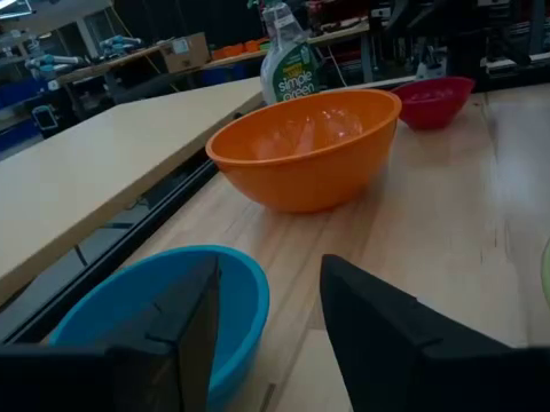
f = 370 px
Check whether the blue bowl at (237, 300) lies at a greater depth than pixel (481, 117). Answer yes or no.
No
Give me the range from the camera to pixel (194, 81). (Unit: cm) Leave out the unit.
328
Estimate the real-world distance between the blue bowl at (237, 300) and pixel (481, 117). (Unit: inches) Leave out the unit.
18
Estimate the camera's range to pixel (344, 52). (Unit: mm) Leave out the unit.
3565
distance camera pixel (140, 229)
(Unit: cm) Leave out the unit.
46
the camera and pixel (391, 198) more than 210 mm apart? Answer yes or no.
Yes
